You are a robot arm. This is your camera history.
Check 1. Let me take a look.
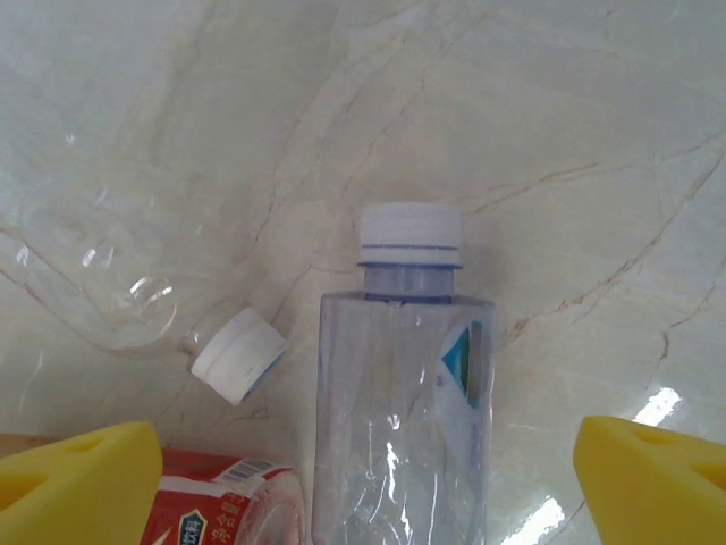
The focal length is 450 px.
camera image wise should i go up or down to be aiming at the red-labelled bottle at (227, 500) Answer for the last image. down
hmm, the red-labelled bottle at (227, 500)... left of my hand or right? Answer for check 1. left
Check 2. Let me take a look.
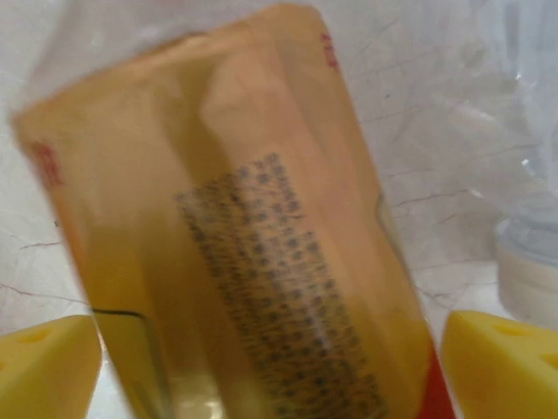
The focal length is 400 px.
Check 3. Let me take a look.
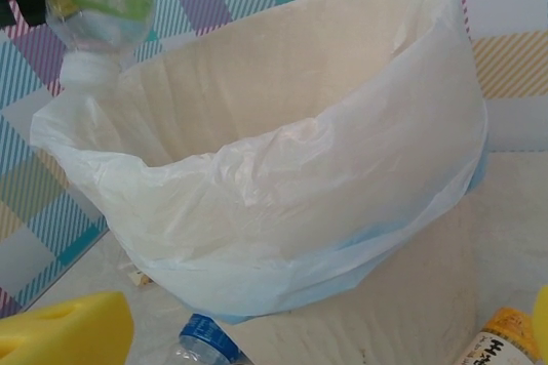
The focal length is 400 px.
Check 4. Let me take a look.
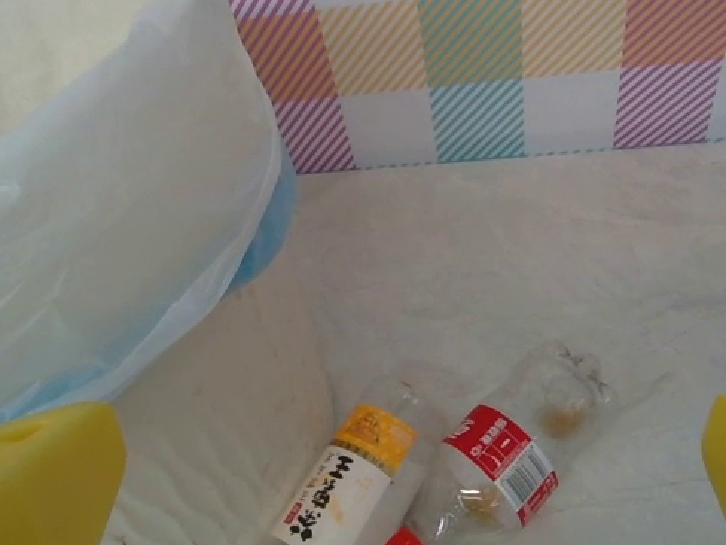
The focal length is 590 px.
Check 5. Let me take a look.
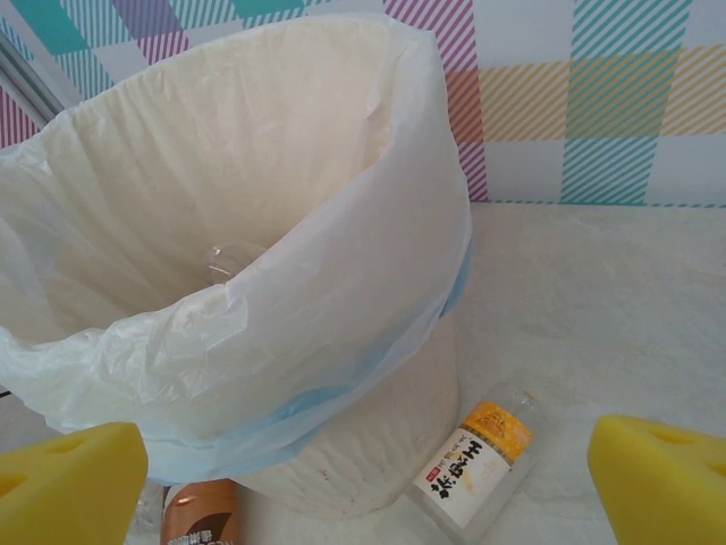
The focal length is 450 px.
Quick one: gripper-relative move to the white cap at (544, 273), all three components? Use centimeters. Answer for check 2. right by 6.5 centimeters, up by 1.1 centimeters and forward by 0.8 centimeters
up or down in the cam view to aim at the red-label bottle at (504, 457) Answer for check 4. down
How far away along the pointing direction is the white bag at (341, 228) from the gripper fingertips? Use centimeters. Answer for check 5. 6.9 centimeters
